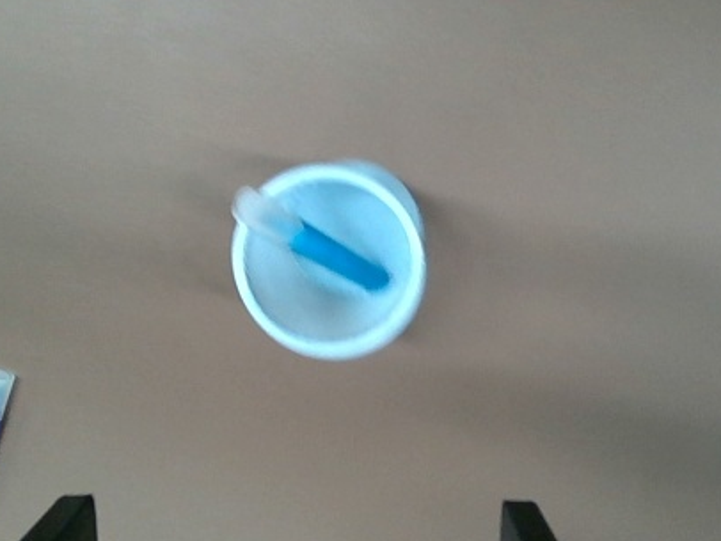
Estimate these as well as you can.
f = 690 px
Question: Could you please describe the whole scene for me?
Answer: A round, pale blue-white container sits on a plain brownish-grey surface, with a slim item that is part clear and part bright blue resting in it. Two dark gripper tips show at the bottom edge, and a small part of another object peeks in at the left. The image is slightly blurry, with soft shadows across the surface.

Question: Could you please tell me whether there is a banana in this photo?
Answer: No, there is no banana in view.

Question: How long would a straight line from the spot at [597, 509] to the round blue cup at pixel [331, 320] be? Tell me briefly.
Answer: Close to 21.4cm.

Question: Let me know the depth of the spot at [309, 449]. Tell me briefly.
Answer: Depth: 44.4cm.

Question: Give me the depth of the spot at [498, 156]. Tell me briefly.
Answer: About 38.9cm.

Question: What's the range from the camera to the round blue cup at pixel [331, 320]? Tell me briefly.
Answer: 36.8cm, roughly.

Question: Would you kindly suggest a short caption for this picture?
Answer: Looking down at a simple tabletop still life

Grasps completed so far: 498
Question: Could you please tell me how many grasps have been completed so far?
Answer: 498 grasps

